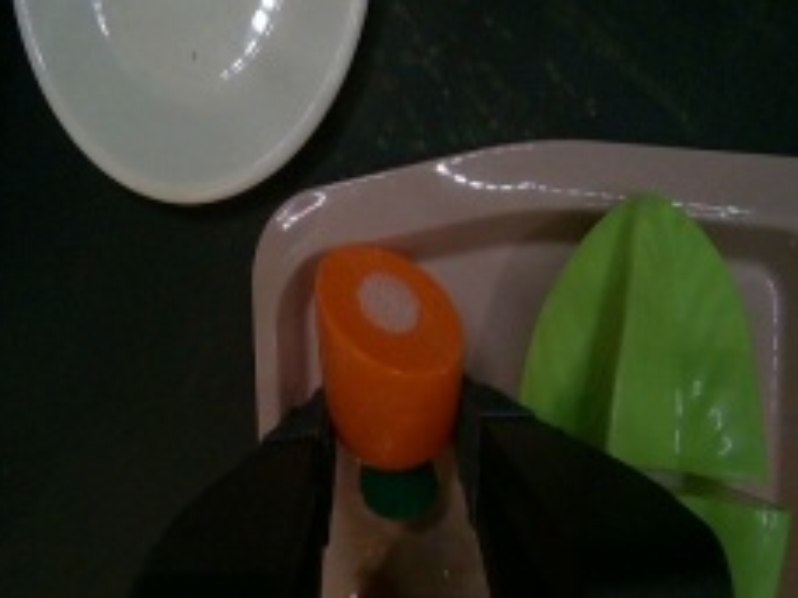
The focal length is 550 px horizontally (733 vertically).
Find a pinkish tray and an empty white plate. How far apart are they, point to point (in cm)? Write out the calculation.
Pinkish tray: pixel (306, 267), depth ≈ 14.5 cm
Empty white plate: pixel (194, 43), depth ≈ 14.8 cm
Difference in the image plane ≈ 5.5 cm
Depth difference = 14.8 - 14.5 = 0.3 cm
Distance = √(difference in the image plane² + depth difference²) = √(5.5² + 0.3²) = 5.5 cm
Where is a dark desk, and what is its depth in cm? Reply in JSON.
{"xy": [26, 393], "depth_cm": 16.9}
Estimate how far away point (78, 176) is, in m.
0.160
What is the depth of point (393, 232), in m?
0.140
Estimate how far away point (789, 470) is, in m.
0.135
